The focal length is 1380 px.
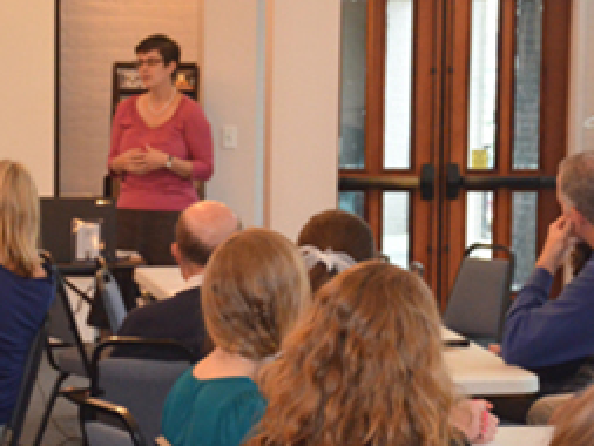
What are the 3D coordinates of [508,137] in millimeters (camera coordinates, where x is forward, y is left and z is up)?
(8955, -1357, 548)

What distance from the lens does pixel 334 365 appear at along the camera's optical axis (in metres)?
2.16

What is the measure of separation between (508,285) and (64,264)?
75.7 inches

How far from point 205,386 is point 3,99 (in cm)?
579

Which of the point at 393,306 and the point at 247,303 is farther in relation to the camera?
the point at 247,303

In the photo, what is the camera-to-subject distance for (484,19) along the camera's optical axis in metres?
8.92

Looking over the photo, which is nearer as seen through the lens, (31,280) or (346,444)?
(346,444)

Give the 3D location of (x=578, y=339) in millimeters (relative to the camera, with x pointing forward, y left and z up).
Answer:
(3992, -812, -336)

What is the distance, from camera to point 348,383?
7.03 ft

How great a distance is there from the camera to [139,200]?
726 cm

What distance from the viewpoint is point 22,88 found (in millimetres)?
8190

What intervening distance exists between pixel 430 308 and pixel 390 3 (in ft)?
22.2

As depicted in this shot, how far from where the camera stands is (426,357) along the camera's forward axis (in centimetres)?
218

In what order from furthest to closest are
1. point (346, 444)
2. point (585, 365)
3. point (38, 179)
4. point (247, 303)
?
1. point (38, 179)
2. point (585, 365)
3. point (247, 303)
4. point (346, 444)

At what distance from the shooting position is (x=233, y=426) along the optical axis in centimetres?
261

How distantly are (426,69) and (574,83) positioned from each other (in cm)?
94

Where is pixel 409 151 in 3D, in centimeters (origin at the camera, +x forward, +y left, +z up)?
(891, -72, 46)

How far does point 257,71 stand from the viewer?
8198 mm

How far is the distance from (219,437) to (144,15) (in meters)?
6.24

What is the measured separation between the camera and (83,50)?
856 centimetres

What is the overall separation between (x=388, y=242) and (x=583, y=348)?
495 centimetres

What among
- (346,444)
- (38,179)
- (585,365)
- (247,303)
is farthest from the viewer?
(38,179)

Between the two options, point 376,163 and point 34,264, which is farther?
point 376,163
